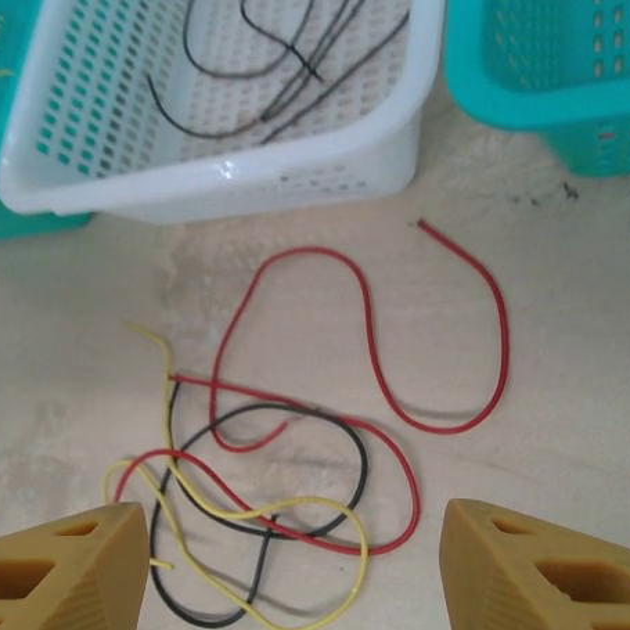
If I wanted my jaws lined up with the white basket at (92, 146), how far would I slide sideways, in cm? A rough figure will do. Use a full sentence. Seen from the wrist camera, the white basket at (92, 146) is offset from the fingertips by 14 cm left.
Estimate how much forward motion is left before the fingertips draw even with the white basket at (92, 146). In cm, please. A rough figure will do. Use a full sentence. The gripper's remaining advance to be level with the white basket at (92, 146) is 31 cm.
